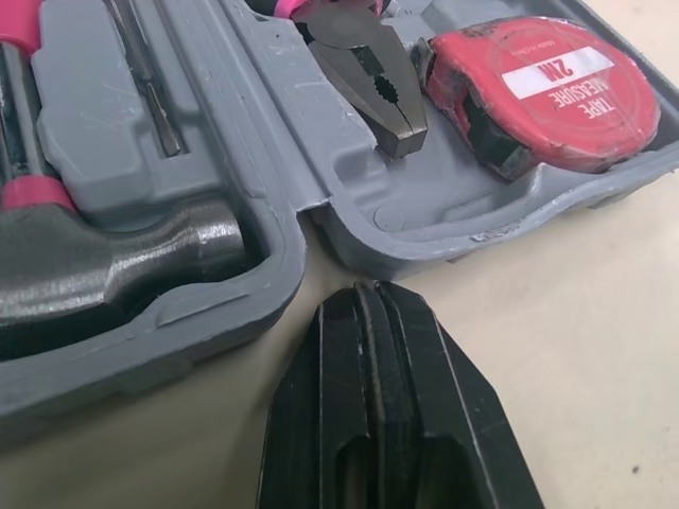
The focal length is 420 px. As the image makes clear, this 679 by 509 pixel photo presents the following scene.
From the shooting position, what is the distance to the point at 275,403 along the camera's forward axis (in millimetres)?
62

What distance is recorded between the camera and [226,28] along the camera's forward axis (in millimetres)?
111

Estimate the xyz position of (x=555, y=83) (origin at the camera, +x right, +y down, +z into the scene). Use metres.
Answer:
(0.062, -0.049, 0.117)

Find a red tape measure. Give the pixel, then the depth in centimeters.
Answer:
(552, 89), 11.6 centimeters

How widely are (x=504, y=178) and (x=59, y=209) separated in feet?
0.366

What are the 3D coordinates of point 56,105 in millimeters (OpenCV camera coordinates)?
(-59, -32, 87)

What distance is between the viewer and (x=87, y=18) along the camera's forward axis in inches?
4.01

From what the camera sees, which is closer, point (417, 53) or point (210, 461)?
point (210, 461)

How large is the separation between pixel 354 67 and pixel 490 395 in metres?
0.096

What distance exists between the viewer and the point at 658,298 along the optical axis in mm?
126

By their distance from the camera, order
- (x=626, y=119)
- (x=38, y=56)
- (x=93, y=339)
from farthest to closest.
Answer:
(x=626, y=119), (x=38, y=56), (x=93, y=339)

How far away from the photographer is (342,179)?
0.101 m

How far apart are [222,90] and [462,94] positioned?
0.069 meters

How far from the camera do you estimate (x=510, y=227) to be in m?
0.096

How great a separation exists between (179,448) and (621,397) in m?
0.109

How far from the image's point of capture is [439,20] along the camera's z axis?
153 millimetres

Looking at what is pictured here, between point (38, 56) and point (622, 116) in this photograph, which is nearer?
point (38, 56)

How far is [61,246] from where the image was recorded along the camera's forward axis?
0.236 feet

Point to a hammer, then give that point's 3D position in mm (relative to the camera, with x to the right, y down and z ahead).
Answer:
(107, 260), at (-40, 1, 72)
